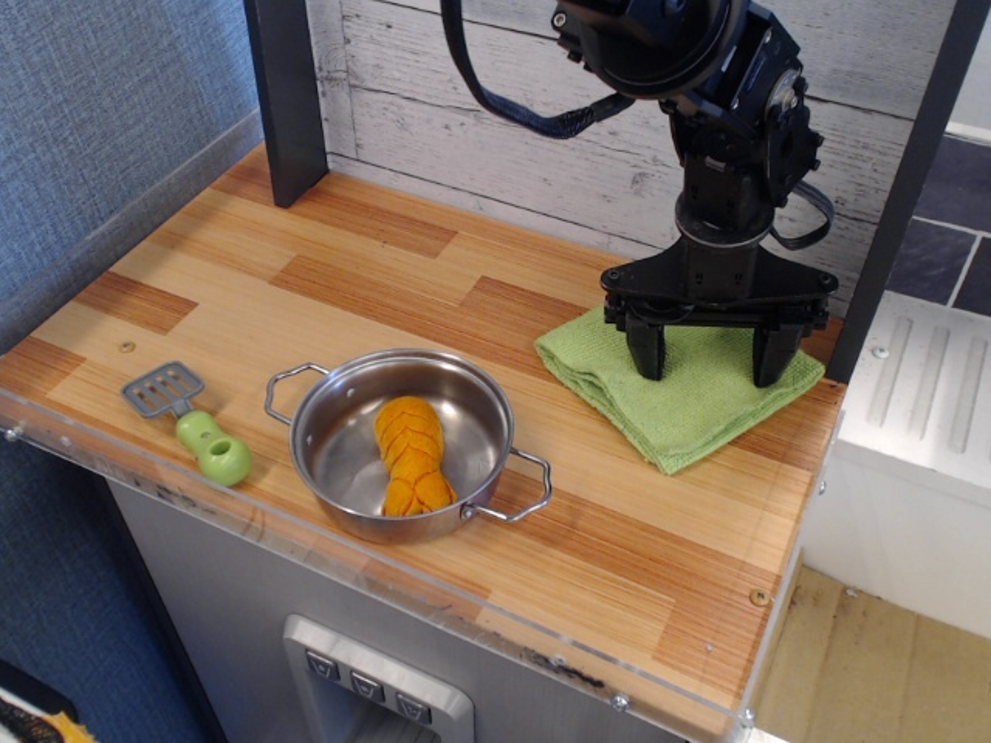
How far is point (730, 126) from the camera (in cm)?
31.2
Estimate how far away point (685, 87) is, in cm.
27.1
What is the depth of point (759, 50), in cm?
30.5
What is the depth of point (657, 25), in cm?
24.8
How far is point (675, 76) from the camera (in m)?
0.270
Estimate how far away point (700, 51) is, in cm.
26.3
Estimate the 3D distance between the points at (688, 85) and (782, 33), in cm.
6.0
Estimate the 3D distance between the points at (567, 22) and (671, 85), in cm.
4.7
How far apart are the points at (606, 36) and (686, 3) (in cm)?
2.4
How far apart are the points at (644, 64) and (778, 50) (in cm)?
6.5
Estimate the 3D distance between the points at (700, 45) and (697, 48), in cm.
0.1
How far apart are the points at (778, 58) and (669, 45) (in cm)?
7.2
